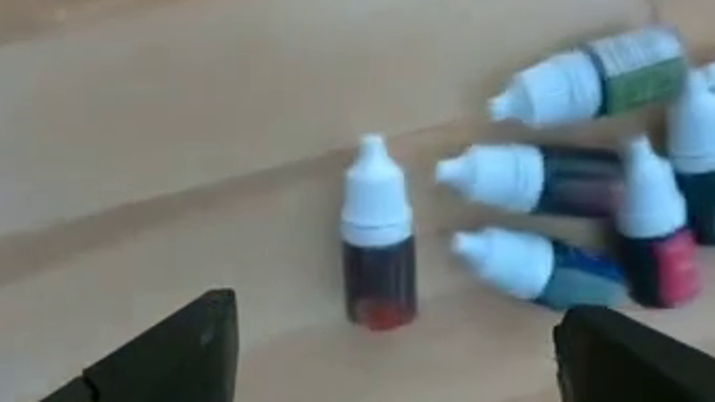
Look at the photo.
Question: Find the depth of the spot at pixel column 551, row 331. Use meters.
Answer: approx. 0.203 m

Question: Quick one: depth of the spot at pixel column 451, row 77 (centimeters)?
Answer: approx. 17.2 cm

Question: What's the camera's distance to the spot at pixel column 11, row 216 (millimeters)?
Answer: approx. 161 mm

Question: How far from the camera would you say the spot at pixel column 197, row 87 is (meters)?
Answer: approx. 0.161 m

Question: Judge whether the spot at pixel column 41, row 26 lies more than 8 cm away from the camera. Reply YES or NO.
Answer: YES

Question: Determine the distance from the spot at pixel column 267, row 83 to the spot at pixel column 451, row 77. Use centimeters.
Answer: approx. 4.6 cm

